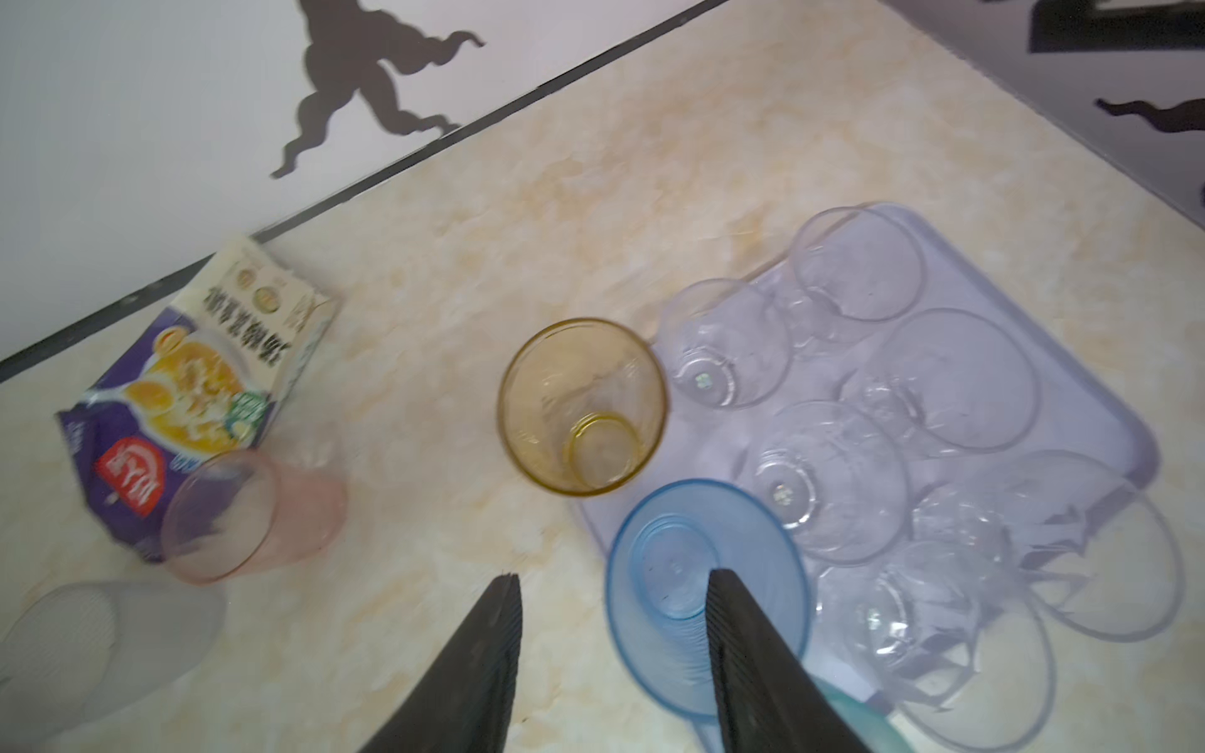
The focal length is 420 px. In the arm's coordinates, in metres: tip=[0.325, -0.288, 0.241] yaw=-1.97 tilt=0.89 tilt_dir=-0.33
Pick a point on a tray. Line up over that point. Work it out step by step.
Tray: pixel (1086, 419)
Where the gripper would land: (624, 581)
Error right in the image ≈ 0.342 m
Error up in the image ≈ 0.093 m
Image right, in the arm's axes = (cos(yaw), sin(yaw)) = (cos(-1.97), sin(-1.97)) = (-0.389, -0.921)
Image up, in the arm's axes = (-sin(yaw), cos(yaw)) = (0.921, -0.389)
Move = error right · image right + error up · image up = 0.342 · (-0.389, -0.921) + 0.093 · (0.921, -0.389) = (-0.047, -0.351) m
Goal = tip + move = (0.325, -0.288) + (-0.047, -0.351) = (0.278, -0.639) m
Length of the move = √((-0.047)² + (-0.351)²) = 0.354 m
Lined up before moving (within 0.02 m)? 0.354 ≥ 0.02, so no
